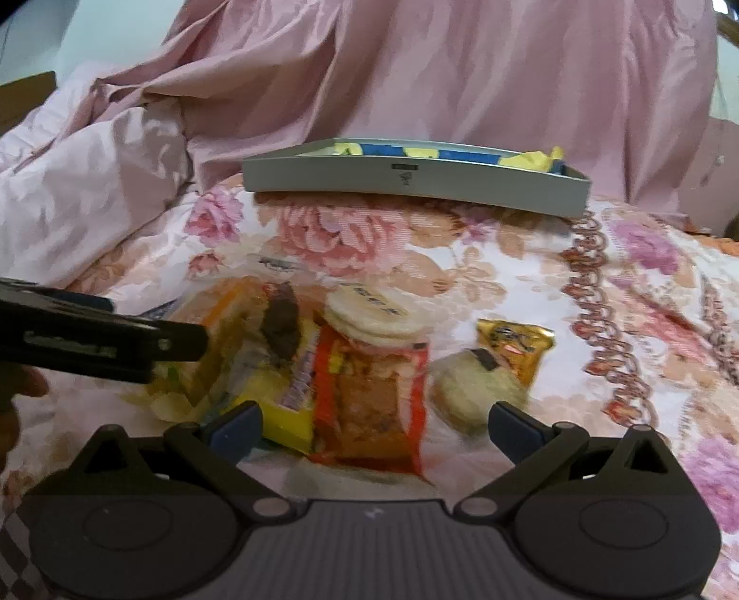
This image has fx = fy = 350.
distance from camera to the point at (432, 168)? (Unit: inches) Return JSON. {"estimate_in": 11.2}
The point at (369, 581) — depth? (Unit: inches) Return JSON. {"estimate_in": 1.5}
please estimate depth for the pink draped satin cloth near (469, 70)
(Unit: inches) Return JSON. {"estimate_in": 18.7}
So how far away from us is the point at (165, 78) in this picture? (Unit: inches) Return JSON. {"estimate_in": 13.8}
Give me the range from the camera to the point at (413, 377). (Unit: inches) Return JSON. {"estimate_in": 8.7}
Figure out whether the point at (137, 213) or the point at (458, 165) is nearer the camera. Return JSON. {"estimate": "point at (458, 165)"}
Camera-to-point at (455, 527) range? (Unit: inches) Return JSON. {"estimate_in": 1.9}
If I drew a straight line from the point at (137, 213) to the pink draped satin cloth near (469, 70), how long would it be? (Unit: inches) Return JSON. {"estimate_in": 21.2}
